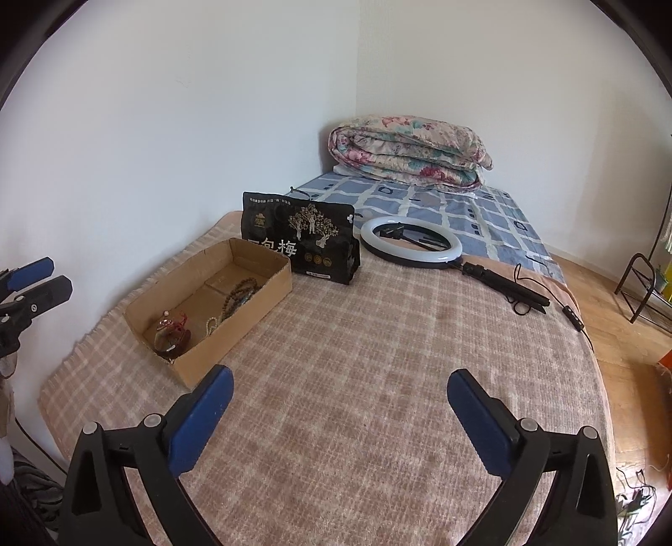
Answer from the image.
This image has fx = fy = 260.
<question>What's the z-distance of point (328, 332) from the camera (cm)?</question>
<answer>38.6 centimetres</answer>
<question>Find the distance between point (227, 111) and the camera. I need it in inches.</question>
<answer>21.2 inches</answer>
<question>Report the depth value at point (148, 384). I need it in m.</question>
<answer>0.286 metres</answer>
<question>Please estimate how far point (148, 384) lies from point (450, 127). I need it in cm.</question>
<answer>128.8 centimetres</answer>
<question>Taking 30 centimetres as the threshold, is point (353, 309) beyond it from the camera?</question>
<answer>yes</answer>
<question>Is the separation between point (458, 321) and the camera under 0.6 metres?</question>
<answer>yes</answer>
